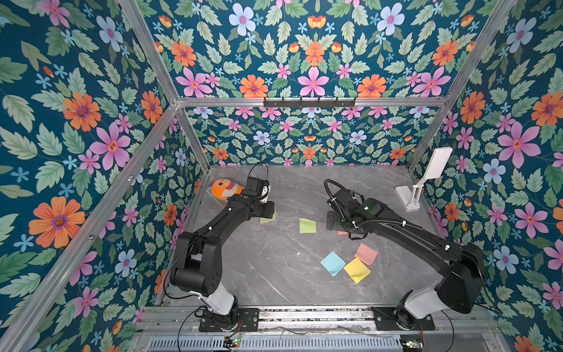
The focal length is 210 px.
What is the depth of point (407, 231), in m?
0.495
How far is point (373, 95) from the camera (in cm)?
94.6
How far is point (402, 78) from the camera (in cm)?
88.5
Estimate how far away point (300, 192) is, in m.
1.118
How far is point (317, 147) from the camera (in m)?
1.166
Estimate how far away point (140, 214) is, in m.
0.777
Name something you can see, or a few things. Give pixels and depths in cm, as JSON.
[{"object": "large blue memo pad", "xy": [333, 263], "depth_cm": 88.2}, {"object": "black hook rail", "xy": [269, 102], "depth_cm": 93.5}, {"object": "yellow memo pad", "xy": [357, 270], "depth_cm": 85.8}, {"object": "large pink memo pad", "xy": [365, 254], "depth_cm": 90.1}]
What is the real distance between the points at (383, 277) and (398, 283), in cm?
5.7
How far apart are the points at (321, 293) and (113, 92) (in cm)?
96.5
